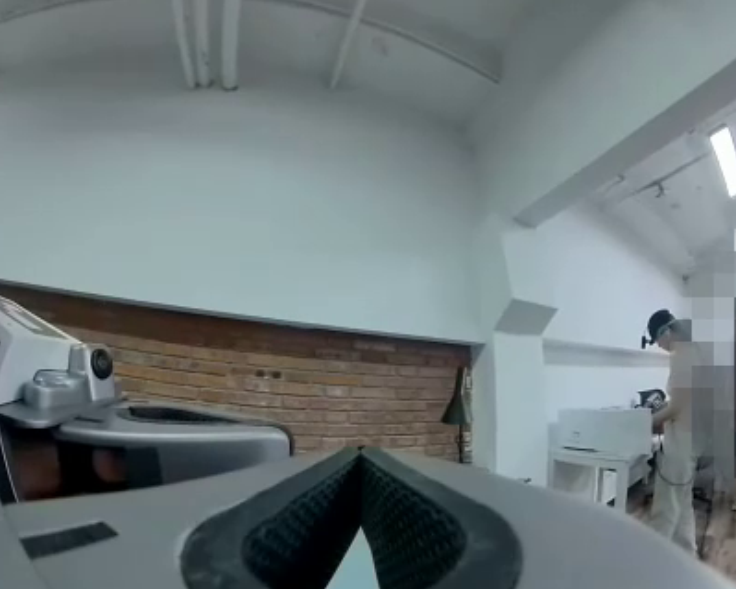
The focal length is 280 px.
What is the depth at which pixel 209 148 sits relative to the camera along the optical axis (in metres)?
1.244

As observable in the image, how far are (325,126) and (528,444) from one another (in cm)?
218.6

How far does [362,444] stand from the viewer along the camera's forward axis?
1.214m

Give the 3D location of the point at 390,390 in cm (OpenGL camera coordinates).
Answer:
(11.3, -48.3, -134.5)

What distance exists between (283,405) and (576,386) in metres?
2.193

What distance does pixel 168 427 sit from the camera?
0.326 ft

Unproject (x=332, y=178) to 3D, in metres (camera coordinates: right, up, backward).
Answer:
(-0.187, 0.630, -1.440)

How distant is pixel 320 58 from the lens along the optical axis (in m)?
1.540

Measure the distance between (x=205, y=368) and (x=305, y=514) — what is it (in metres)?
1.248

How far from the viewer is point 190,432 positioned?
0.328 feet

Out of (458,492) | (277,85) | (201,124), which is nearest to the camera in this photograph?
(458,492)

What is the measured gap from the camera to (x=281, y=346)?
1225mm

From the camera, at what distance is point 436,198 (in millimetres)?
1670

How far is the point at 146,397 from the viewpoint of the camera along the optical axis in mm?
946

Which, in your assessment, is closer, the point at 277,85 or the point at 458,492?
the point at 458,492

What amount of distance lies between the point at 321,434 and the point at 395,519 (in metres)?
1.245

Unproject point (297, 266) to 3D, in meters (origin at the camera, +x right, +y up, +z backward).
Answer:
(-0.315, 0.126, -1.225)

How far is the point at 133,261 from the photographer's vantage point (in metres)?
0.971

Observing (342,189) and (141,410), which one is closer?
(141,410)

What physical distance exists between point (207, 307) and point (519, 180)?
5.872ft

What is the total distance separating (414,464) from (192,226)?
4.414 feet

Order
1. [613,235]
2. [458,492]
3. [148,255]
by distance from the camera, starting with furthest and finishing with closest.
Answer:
[613,235] > [148,255] > [458,492]
